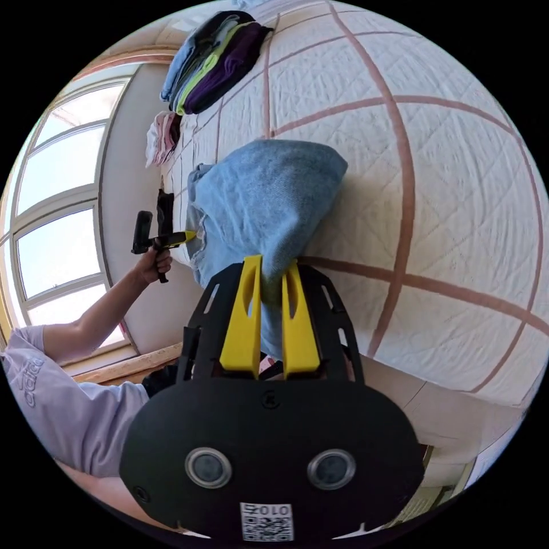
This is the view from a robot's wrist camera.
(1) I'd like the distance from the camera to the point at <162, 237>. (Unit: inches) Roughly is fine.
Solution: 14
(2) Which of the two, the point at <333, 226> or the point at <396, 276>, is further from the camera?
Solution: point at <333, 226>
(3) please estimate depth for the point at <333, 250>
(Unit: inches) Roughly is fine.
Solution: 7
(4) From the camera's viewpoint, is the point at <364, 152> closer in than the point at <317, 349>? Answer yes or no.
Solution: No
(5) So how far is the point at <162, 237> from the point at <317, 349>, in inches? Roughly is fine.
Solution: 18
(6) Find the distance between the point at <178, 313> and the camera. (Unit: inches) Roughly is fine.
Solution: 53
(7) distance from the point at <178, 313> to the point at <333, 250>, in inches? Roughly is fine.
Solution: 62
